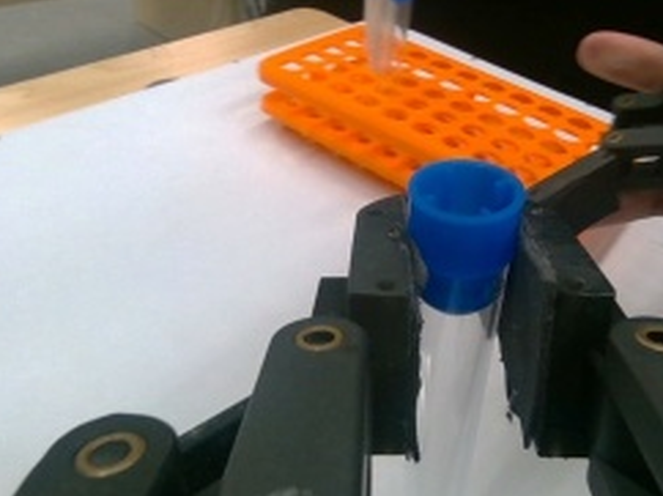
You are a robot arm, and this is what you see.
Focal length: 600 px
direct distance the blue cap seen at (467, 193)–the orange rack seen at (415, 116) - 0.272 meters
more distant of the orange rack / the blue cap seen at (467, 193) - the orange rack
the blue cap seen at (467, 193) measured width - 0.017 meters
